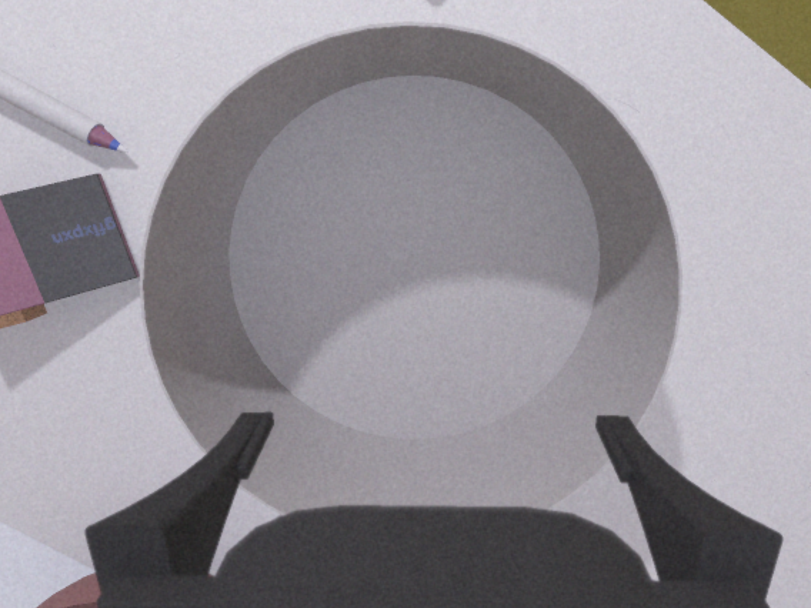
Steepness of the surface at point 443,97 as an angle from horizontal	0°
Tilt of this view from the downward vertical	15°
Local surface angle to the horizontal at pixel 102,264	17°
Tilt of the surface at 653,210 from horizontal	90°
